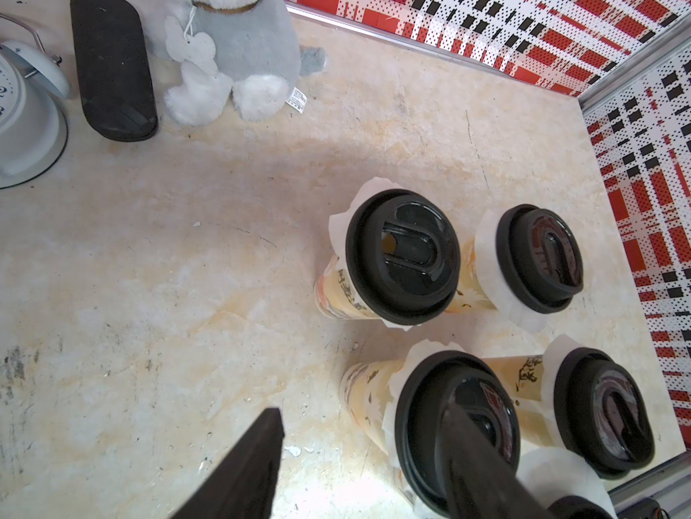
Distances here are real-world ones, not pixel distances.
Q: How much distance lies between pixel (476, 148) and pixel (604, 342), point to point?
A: about 39.6 cm
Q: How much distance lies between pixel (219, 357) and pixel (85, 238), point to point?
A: about 16.7 cm
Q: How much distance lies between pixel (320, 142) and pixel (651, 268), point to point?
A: about 74.6 cm
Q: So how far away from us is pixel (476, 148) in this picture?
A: about 50.6 cm
